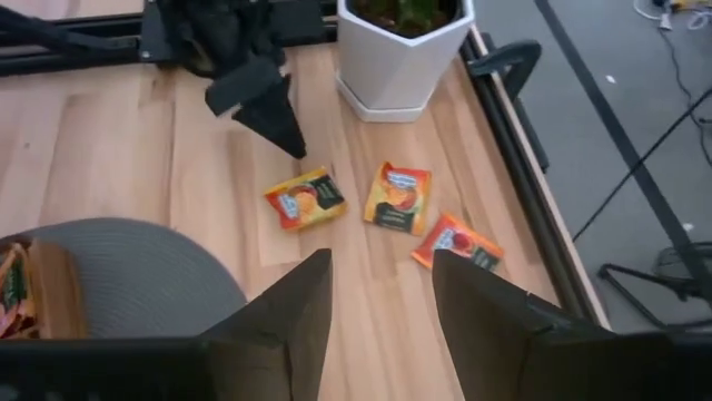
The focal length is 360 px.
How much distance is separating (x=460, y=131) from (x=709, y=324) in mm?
1323

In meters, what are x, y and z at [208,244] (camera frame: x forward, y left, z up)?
(0.378, 0.151, -0.044)

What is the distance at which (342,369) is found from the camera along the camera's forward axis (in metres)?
0.331

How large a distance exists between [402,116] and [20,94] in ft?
1.585

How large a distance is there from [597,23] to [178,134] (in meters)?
2.120

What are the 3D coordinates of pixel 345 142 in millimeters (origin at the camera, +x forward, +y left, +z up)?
(437, 9, 73)

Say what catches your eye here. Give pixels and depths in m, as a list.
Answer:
- cactus (403,50): 0.332 m

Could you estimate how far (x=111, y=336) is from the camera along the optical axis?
336 mm

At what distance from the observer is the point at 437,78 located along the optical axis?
1.300 ft

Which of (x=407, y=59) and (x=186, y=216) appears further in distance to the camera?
(x=186, y=216)

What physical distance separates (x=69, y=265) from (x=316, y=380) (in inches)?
15.13

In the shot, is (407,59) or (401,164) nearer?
(407,59)

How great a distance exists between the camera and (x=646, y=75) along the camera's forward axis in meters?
1.631

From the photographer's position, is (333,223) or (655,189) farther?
(655,189)

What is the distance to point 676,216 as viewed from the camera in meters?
1.318

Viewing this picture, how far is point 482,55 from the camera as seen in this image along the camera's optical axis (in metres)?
0.479

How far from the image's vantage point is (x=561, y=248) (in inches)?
14.52

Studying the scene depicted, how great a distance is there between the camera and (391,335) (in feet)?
1.131
